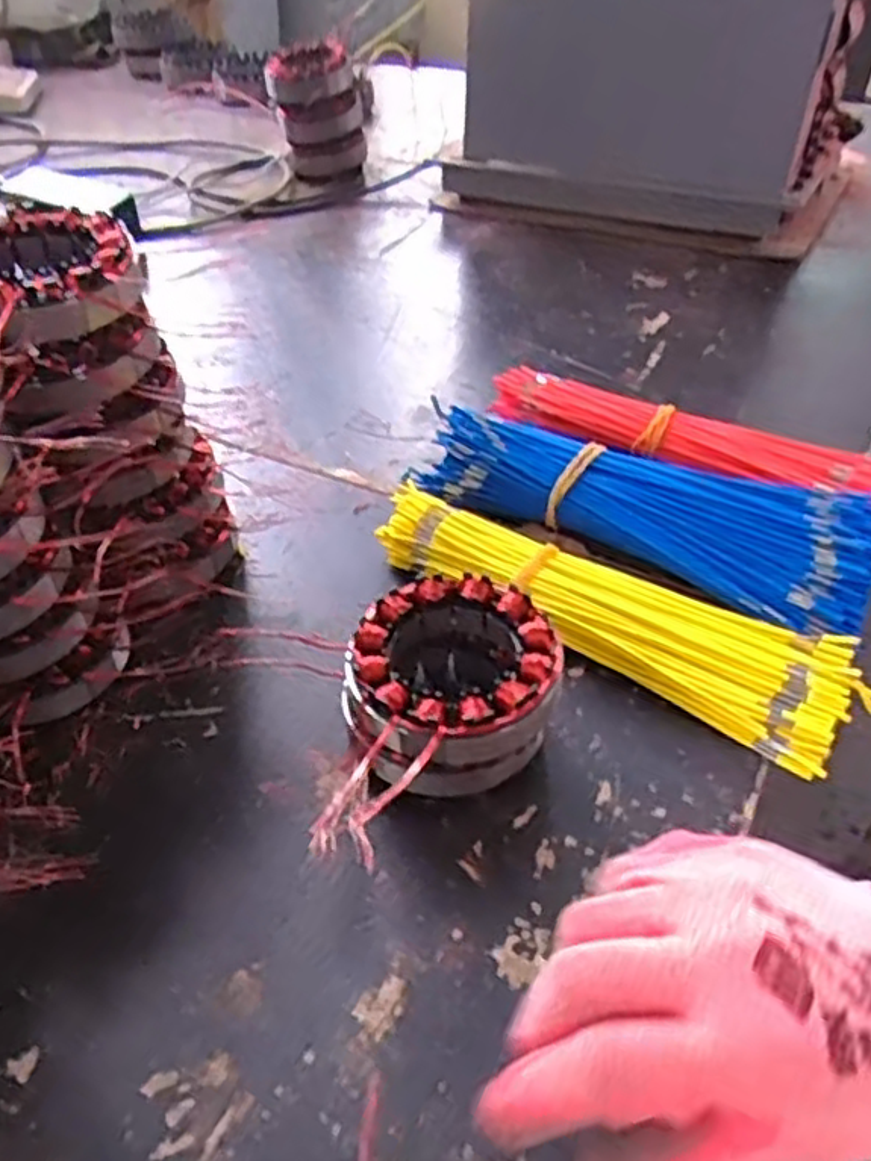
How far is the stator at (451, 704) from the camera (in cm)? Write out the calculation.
Endpoints: (427, 574), (370, 868)
Actual span ≈ 13.1 cm
Span in pixels = sqrt((427 - 370)^2 + (868 - 574)^2) = 299 px
Focal length ≈ 920 px
Depth = focal length * actual span / span in pixels = 920 * 13.1 / 299 = 40.3 cm
